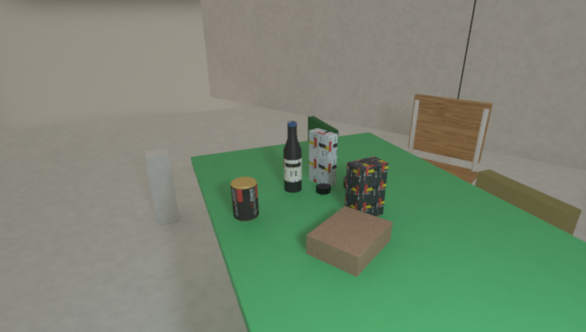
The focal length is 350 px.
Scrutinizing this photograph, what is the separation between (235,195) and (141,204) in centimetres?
196.5

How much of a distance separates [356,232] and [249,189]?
1.023ft

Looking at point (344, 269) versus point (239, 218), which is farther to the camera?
point (239, 218)

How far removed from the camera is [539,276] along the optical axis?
0.771 metres

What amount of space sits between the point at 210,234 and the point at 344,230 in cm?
160.1

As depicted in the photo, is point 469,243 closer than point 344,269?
No

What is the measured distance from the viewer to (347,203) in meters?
1.012

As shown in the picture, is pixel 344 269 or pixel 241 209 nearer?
pixel 344 269

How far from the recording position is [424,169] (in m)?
1.328

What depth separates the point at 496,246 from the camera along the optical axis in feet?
2.868

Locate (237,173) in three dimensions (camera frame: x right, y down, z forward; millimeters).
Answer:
(-208, 28, 1316)

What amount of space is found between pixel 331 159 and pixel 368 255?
0.424 meters

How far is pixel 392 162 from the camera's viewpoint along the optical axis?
4.585 ft

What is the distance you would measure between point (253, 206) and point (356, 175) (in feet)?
0.972

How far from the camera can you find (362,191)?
0.956 metres

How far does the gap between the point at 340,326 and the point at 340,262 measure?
0.543ft

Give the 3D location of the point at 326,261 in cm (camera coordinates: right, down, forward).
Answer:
(7.9, 22.4, 82.2)

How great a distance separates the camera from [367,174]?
3.092 feet

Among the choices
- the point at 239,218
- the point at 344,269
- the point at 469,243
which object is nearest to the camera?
the point at 344,269

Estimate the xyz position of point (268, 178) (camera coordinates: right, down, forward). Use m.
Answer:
(-0.089, 0.044, 1.273)

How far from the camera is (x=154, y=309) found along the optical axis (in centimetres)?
169.1

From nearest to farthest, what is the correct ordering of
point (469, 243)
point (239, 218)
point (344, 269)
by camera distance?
point (344, 269)
point (469, 243)
point (239, 218)

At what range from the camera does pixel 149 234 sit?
2292mm
